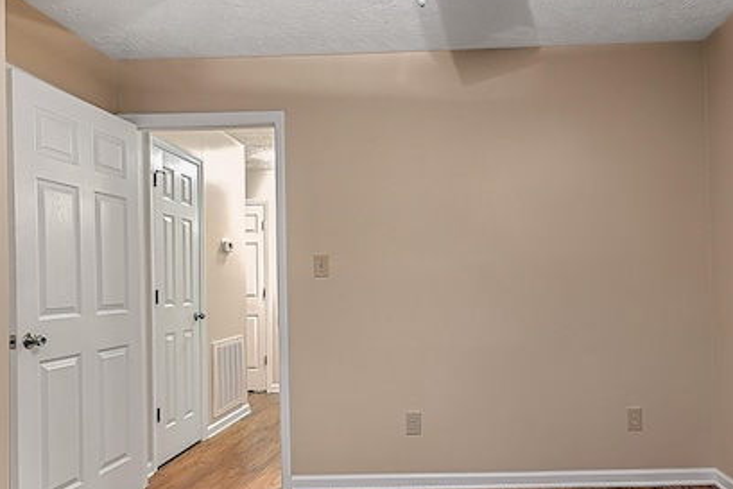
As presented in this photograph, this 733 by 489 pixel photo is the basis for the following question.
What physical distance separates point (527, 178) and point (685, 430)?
5.27 feet

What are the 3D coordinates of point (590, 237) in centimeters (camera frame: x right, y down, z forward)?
(121, -4, 316)

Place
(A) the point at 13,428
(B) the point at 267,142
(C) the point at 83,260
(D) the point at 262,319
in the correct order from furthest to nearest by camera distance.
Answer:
(D) the point at 262,319
(B) the point at 267,142
(C) the point at 83,260
(A) the point at 13,428

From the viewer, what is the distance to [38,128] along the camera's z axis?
107 inches

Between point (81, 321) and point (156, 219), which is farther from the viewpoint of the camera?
point (156, 219)

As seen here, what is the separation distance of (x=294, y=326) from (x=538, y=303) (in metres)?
1.33

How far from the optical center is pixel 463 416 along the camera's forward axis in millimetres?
3185

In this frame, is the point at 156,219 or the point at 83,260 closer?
the point at 83,260

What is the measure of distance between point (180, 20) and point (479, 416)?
8.06ft

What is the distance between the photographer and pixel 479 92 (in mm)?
3289

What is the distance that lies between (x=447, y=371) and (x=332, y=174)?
1.24 m

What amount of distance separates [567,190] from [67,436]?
8.78 feet

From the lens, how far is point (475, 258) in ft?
10.6

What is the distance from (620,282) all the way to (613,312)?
0.55 feet

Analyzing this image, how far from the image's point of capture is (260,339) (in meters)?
6.53

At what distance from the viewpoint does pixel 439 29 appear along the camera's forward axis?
10.0ft

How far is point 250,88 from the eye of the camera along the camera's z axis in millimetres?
3473

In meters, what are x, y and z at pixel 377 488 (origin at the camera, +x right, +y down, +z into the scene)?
(0.06, 1.32, 3.19)

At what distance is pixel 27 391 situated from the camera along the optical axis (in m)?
2.54

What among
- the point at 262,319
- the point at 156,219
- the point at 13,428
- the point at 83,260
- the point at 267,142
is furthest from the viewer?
the point at 262,319

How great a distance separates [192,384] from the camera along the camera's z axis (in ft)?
14.1

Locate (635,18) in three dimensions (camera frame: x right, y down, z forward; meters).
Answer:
(1.31, -1.09, 2.88)

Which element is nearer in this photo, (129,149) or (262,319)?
(129,149)
